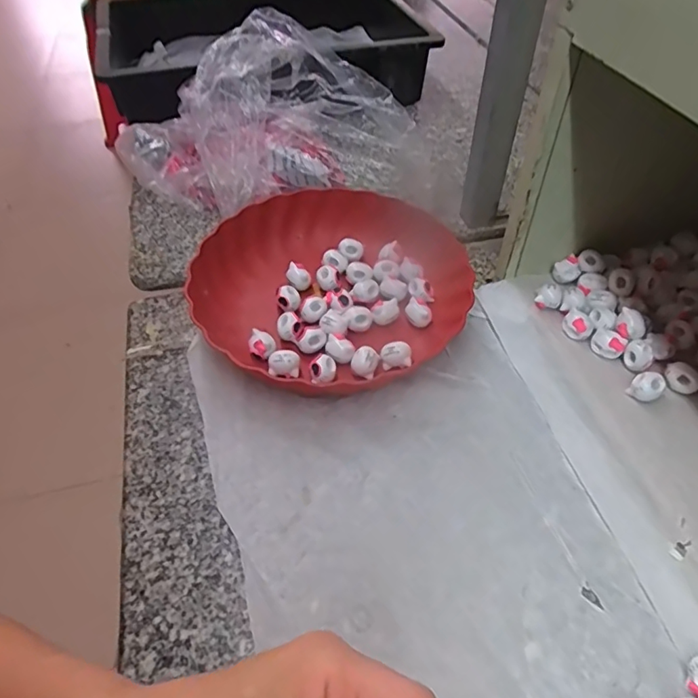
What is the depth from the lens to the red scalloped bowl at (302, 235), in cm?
48.8
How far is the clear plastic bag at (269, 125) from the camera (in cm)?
56.3
